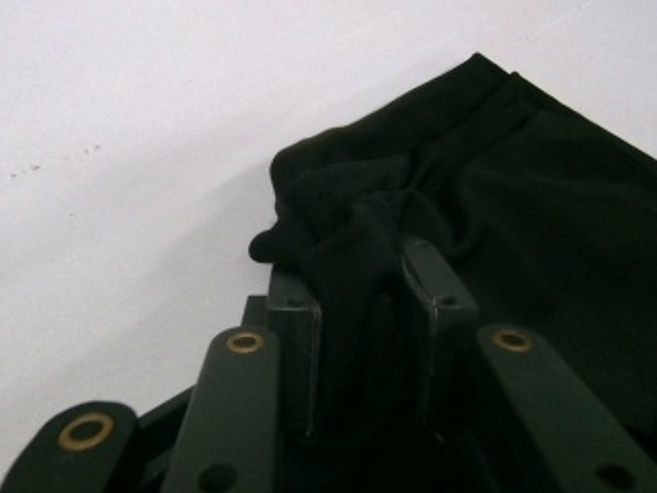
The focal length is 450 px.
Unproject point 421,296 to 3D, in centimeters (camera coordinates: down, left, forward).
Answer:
(0.9, -1.6, 7.9)

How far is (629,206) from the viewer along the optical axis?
132mm

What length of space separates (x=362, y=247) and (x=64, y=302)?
77mm

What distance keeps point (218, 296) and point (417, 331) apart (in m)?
0.058

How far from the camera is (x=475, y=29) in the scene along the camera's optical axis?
202mm

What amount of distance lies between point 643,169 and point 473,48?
8.6 centimetres

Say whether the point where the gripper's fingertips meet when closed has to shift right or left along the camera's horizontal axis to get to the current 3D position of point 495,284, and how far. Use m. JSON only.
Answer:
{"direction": "right", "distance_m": 0.036}

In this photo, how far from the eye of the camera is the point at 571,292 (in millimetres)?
104

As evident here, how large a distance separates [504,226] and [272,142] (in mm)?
77

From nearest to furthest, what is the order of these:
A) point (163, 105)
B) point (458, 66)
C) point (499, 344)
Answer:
point (499, 344)
point (163, 105)
point (458, 66)

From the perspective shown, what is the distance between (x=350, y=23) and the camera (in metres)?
0.191

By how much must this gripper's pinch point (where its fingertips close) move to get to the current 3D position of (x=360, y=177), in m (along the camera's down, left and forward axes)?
(-0.025, -0.005, 0.000)

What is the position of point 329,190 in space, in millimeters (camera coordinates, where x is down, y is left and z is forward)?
(-14, 0, 109)

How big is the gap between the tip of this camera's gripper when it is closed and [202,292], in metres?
0.037

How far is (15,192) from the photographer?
0.404ft

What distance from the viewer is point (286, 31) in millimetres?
181

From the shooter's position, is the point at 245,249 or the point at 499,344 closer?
the point at 499,344

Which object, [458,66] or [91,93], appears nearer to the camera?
[91,93]

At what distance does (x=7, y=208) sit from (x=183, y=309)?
0.060 m

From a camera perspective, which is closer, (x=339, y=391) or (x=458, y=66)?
(x=339, y=391)

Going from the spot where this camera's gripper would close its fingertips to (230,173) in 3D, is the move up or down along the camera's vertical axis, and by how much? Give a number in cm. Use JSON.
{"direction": "up", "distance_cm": 3.0}

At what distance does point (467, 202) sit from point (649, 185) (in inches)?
2.49

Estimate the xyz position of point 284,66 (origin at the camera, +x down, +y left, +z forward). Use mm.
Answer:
(-69, 17, 169)

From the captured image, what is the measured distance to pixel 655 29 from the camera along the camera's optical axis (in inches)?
8.84

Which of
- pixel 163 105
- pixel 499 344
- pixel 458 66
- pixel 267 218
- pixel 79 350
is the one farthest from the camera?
pixel 458 66

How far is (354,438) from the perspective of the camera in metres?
0.082

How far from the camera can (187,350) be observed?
0.108m
